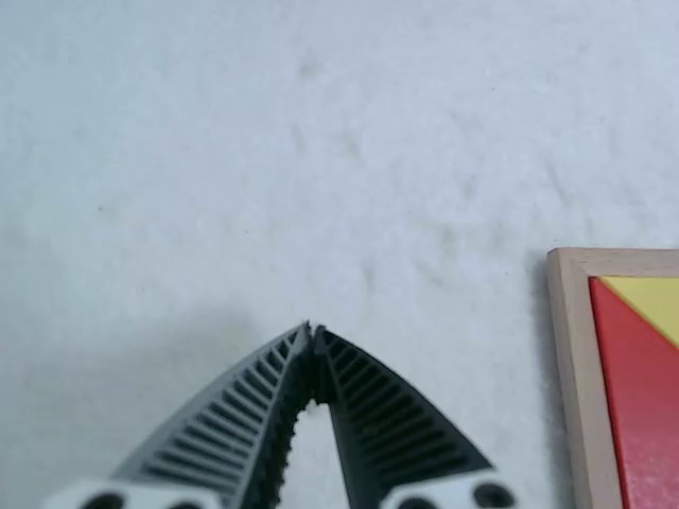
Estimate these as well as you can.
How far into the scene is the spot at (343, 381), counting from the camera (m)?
It's roughly 0.110 m from the lens.

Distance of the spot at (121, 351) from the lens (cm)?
The camera is 13.9 cm from the spot at (121, 351).

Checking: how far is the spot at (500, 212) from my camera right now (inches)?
6.1 in or so.

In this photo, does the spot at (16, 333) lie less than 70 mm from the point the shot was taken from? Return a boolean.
False

